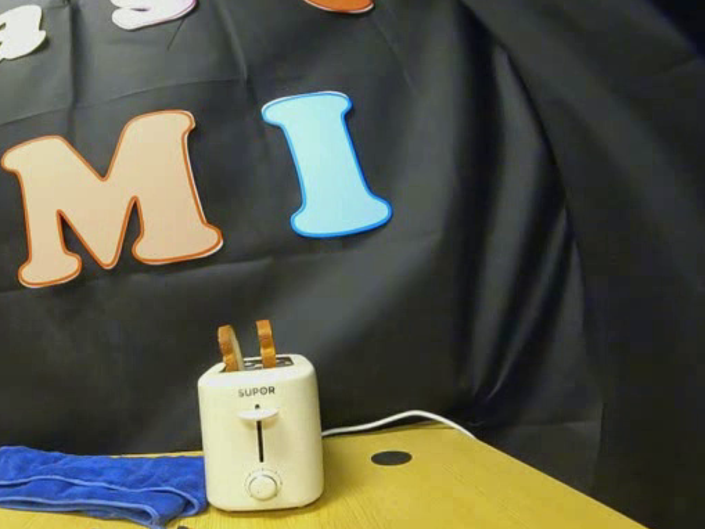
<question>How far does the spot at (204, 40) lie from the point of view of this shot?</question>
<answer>approximately 89 cm</answer>
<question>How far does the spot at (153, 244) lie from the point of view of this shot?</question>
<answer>approximately 74 cm</answer>
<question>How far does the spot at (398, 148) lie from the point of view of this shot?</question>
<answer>approximately 80 cm</answer>
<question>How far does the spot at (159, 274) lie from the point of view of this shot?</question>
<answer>approximately 73 cm</answer>
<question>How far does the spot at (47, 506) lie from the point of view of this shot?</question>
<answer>approximately 34 cm</answer>
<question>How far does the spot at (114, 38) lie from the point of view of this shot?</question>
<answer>approximately 87 cm</answer>
